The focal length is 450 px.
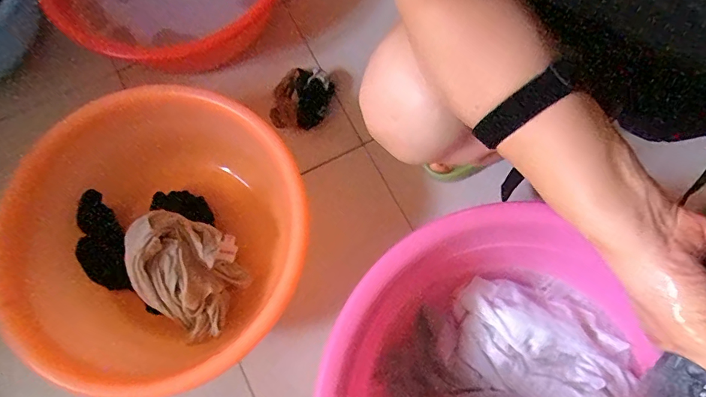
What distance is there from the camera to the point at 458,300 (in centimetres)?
60.2

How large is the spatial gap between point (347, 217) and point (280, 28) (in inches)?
13.55

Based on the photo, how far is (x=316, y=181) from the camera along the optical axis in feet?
2.281

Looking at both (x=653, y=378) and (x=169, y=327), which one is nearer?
(x=653, y=378)

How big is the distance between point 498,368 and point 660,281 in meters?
0.350

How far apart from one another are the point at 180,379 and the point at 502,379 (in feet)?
1.261

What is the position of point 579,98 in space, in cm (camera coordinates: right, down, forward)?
(14.4, -6.4, 28.7)

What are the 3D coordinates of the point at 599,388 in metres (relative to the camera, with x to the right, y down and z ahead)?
(0.305, 0.234, 0.559)

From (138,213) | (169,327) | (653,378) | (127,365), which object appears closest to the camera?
(653,378)

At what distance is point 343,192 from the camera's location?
70.3cm

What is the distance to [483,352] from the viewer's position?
581 millimetres

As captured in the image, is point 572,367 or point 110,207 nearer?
point 572,367

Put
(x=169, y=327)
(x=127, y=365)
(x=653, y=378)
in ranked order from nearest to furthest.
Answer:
(x=653, y=378)
(x=127, y=365)
(x=169, y=327)

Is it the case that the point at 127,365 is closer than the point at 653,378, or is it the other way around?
the point at 653,378

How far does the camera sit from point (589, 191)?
284 mm

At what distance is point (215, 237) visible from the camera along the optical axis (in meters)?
0.586

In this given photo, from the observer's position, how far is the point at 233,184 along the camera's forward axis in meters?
0.688

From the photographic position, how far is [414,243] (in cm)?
50.1

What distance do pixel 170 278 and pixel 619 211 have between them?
48.4 centimetres

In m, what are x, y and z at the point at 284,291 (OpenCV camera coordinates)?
(-0.076, 0.104, 0.507)

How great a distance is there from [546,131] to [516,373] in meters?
0.398

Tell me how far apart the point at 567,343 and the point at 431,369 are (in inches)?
6.84

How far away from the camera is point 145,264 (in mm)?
540
